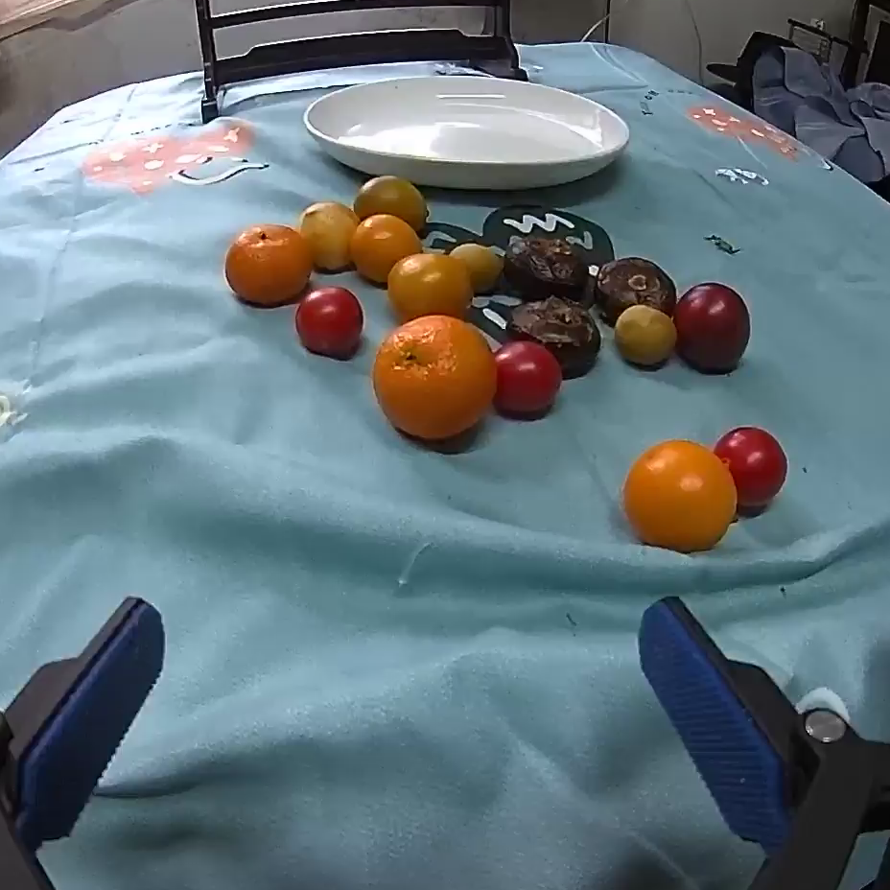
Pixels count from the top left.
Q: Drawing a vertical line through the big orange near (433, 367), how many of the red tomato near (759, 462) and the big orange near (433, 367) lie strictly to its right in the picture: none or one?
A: One.
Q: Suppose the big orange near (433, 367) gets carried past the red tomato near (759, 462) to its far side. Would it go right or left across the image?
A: Right.
